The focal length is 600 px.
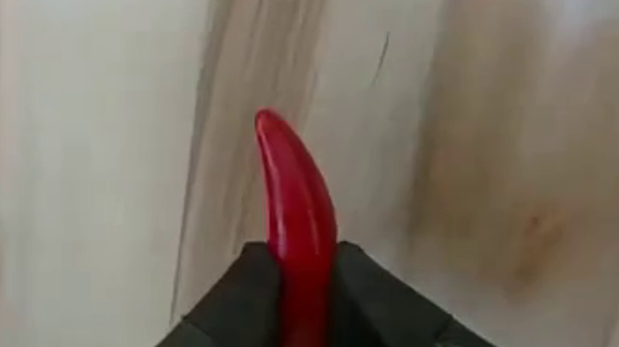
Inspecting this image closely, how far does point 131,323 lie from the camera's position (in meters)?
0.136

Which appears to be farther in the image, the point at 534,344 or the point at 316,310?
the point at 534,344

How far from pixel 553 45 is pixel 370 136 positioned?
0.115 ft

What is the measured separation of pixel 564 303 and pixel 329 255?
0.159 ft

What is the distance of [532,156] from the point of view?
4.46 inches

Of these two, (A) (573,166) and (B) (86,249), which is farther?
(B) (86,249)

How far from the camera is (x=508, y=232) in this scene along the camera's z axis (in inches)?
4.62

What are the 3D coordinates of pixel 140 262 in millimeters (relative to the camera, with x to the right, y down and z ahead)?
(-38, 20, 132)

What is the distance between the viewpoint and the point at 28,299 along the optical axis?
0.140 meters

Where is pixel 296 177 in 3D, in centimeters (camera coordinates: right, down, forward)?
(-0.3, 0.1, 10.4)

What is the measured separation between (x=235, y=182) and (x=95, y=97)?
0.035 m

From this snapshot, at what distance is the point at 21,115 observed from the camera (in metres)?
0.129

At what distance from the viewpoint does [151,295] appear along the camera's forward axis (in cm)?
13.4

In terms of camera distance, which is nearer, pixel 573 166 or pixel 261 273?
pixel 261 273

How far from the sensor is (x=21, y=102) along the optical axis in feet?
0.421

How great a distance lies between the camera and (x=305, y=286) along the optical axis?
0.330 ft

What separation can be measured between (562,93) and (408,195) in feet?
0.106
